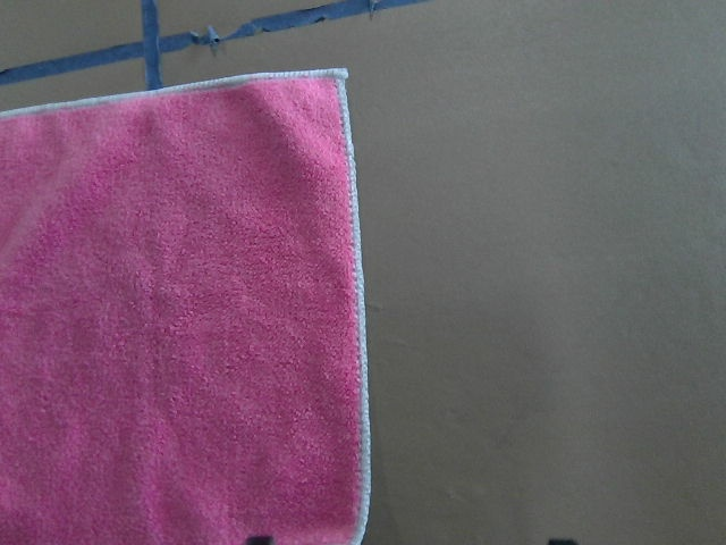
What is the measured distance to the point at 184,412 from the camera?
0.852 ft

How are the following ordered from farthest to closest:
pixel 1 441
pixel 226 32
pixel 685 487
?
1. pixel 226 32
2. pixel 1 441
3. pixel 685 487

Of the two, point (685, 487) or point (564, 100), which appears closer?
point (685, 487)

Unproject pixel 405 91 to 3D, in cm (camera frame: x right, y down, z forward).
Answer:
(2.2, -9.6, 28.2)

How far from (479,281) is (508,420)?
0.222 ft

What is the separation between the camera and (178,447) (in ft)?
0.840

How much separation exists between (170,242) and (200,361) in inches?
2.58

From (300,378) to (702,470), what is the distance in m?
0.189

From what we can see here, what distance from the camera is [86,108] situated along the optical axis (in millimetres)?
299

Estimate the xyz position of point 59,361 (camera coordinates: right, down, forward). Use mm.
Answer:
(-158, 47, 271)

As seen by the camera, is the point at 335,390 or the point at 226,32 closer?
the point at 335,390

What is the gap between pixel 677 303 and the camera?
0.818 feet

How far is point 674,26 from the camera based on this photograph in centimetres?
27.2

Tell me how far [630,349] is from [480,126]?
0.434 feet

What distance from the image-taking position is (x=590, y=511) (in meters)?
0.238

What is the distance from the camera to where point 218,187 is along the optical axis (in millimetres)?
282

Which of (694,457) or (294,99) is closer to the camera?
(694,457)

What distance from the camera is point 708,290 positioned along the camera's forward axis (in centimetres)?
24.9

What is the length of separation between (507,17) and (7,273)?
0.998 ft

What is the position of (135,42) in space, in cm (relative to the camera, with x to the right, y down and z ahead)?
(-13.3, -13.3, 30.4)

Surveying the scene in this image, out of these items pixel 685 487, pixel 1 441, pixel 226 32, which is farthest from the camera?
pixel 226 32

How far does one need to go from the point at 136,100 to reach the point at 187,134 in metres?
0.038

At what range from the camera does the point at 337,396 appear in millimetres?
253
